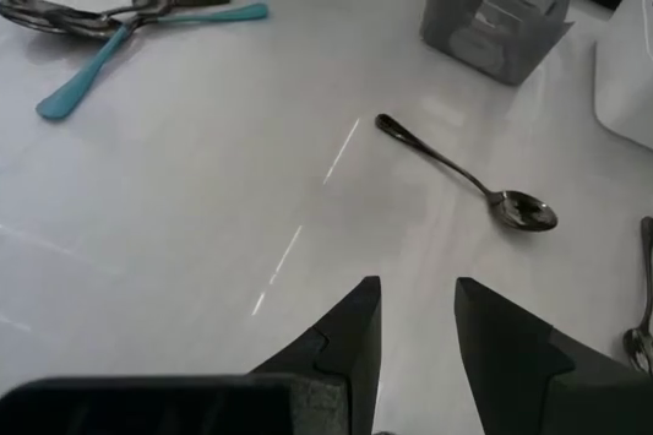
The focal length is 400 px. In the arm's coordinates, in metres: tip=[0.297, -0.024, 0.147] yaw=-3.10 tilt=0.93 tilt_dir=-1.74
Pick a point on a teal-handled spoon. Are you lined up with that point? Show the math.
Teal-handled spoon: at (58, 104)
Going straight down, the gripper lands at: (334, 385)
Offset right in the image ≈ -0.206 m
Offset up in the image ≈ 0.173 m
Image right, in the arm's axes = (cos(yaw), sin(yaw)) = (cos(-3.10), sin(-3.10)) = (-0.999, -0.042)
Image up, in the arm's axes = (-sin(yaw), cos(yaw)) = (0.042, -0.999)
Move = offset right · image right + offset up · image up = -0.206 · (-0.999, -0.042) + 0.173 · (0.042, -0.999) = (0.213, -0.164) m
Goal = tip + move = (0.297, -0.024) + (0.213, -0.164) = (0.510, -0.188) m
Distance to move = √(0.213² + (-0.164)²) = 0.269 m
Lined up (within 0.02 m)? 0.269 ≥ 0.02, so no
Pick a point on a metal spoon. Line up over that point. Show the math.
Metal spoon: at (523, 213)
Going straight down, the gripper lands at: (334, 385)
Offset right in the image ≈ 0.136 m
Offset up in the image ≈ 0.128 m
Image right, in the arm's axes = (cos(yaw), sin(yaw)) = (cos(-3.10), sin(-3.10)) = (-0.999, -0.042)
Image up, in the arm's axes = (-sin(yaw), cos(yaw)) = (0.042, -0.999)
Move = offset right · image right + offset up · image up = 0.136 · (-0.999, -0.042) + 0.128 · (0.042, -0.999) = (-0.130, -0.134) m
Goal = tip + move = (0.297, -0.024) + (-0.130, -0.134) = (0.167, -0.158) m
Distance to move = √((-0.130)² + (-0.134)²) = 0.187 m
Lined up to begin with (within 0.02 m)? 0.187 ≥ 0.02, so no
